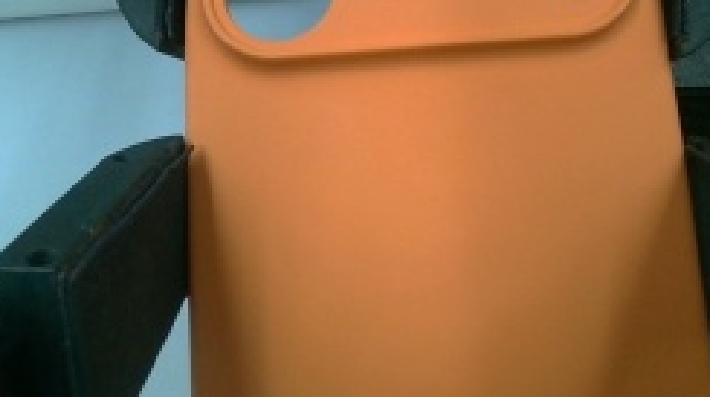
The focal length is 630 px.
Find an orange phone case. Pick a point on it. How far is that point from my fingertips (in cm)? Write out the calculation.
Where the fingertips would meet: pixel (419, 178), depth: about 11.4 cm
Orange phone case: pixel (447, 311), depth: about 8.5 cm
Forward = object depth - fingertip depth = 8.5 - 11.4 = -2.9 cm
Right of the fingertips: about 0.2 cm
Down from the fingertips: about 1.6 cm
Distance = sqrt(forward^2 + right^2 + down^2) = sqrt((-2.9)^2 + 0.2^2 + 1.6^2) = 3.3 cm
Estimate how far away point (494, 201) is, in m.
0.087
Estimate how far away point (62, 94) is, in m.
0.263
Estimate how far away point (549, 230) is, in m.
0.086
